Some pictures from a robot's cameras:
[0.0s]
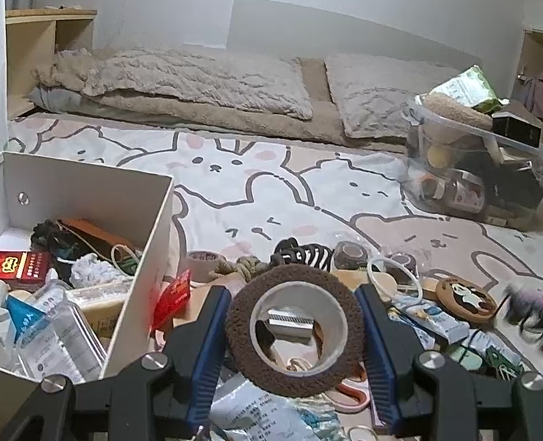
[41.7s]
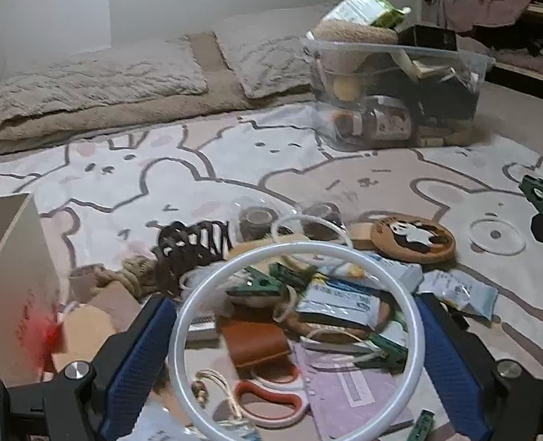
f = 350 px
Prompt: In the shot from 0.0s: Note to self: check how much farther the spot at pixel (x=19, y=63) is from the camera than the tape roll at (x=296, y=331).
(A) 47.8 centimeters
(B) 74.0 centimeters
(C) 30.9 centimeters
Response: A

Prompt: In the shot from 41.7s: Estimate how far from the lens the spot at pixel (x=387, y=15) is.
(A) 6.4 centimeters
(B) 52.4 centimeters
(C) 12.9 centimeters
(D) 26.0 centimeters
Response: B

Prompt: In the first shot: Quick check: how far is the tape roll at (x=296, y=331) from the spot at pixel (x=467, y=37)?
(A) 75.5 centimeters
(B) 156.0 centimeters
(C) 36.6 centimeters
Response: B

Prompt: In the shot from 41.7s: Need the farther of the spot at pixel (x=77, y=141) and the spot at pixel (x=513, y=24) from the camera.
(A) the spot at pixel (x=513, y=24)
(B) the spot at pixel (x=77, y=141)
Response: A

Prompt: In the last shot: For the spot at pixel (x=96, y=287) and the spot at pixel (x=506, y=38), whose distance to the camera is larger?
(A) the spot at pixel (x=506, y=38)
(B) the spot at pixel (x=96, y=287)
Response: A

